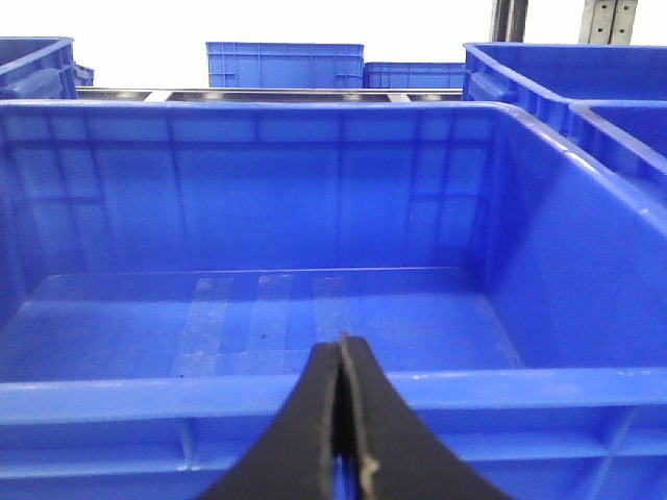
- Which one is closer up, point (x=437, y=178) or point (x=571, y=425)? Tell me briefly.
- Point (x=571, y=425).
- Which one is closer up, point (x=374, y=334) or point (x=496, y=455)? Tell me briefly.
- Point (x=496, y=455).
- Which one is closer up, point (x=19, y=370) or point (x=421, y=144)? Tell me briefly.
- Point (x=19, y=370).
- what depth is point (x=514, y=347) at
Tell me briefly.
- It's 40.2 centimetres away.
